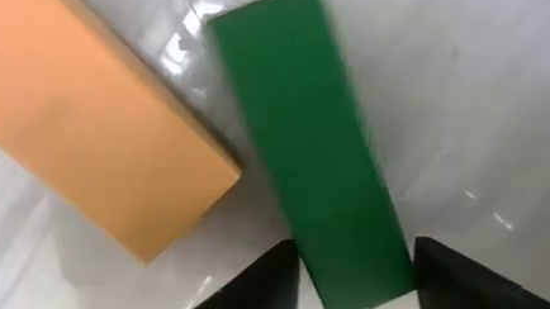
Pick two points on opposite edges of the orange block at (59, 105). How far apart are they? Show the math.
Physical span ≈ 3.0 cm
Edges: (10, 156), (121, 42)
Span in pixels = √((121 − 10)² + (156 − 42)²) = 159 px
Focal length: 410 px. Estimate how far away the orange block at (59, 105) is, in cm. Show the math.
Distance = focal length × physical span / span in pixels = 410 × 3.0 / 159 = 7.7 cm
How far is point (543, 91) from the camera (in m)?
0.097
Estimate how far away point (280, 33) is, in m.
0.083
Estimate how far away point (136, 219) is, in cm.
8.3
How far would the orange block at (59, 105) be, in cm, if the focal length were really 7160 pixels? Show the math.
Distance = focal length × physical span / span in pixels = 7160 × 3.0 / 159 = 135.1 cm
